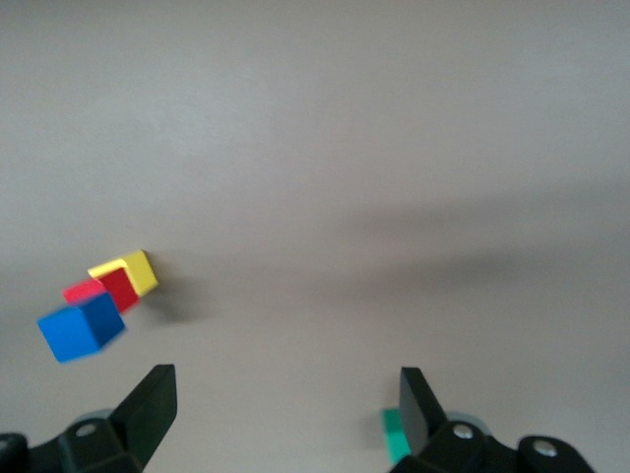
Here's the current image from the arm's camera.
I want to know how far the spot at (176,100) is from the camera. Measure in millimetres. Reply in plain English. From the lens, the spot at (176,100) is about 459 mm away.
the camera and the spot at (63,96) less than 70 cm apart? Yes.
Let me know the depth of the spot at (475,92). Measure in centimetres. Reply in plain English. The spot at (475,92) appears at a camera distance of 43.8 cm.
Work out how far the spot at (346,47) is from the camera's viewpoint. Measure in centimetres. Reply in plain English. The spot at (346,47) lies at roughly 43.5 cm from the camera.
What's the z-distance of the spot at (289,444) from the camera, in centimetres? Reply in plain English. The camera is separated from the spot at (289,444) by 55.8 cm.
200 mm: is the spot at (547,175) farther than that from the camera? Yes.
